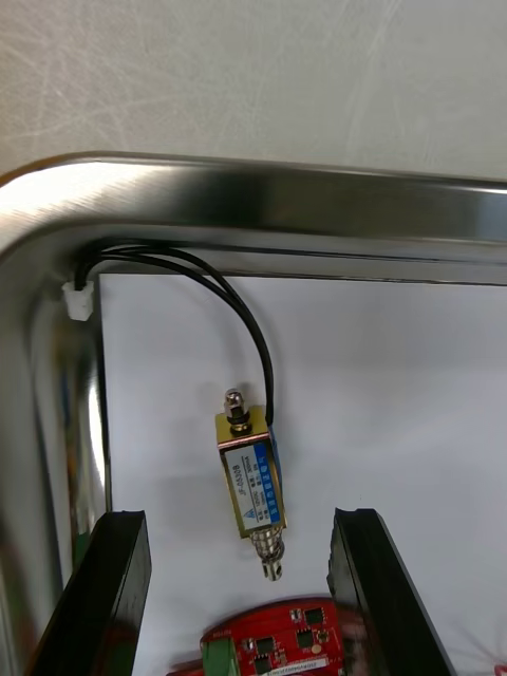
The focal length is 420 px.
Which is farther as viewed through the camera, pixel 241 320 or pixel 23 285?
pixel 241 320

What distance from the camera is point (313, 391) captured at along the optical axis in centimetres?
11.5

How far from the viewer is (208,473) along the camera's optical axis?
119mm

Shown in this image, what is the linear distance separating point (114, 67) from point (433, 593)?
184 millimetres

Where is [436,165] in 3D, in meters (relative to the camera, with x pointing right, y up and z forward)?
(0.048, 0.040, 0.102)

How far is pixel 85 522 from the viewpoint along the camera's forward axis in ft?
0.38

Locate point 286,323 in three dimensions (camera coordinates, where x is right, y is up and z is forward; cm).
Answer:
(1.1, 0.1, 10.9)

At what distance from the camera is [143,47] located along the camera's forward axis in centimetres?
8.9

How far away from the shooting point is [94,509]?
0.12 metres

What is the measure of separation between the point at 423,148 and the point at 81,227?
0.270 feet

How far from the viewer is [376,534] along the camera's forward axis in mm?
90

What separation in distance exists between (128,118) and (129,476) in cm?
9.3

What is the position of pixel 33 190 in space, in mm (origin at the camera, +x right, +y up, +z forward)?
(-35, 23, 68)

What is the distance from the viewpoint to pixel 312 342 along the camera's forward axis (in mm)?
111

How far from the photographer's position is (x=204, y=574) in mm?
130

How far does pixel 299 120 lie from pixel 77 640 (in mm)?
111

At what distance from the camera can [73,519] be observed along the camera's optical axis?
0.370ft

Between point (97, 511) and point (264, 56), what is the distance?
0.410 ft

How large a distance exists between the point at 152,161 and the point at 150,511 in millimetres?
97

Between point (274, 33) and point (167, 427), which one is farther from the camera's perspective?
point (167, 427)
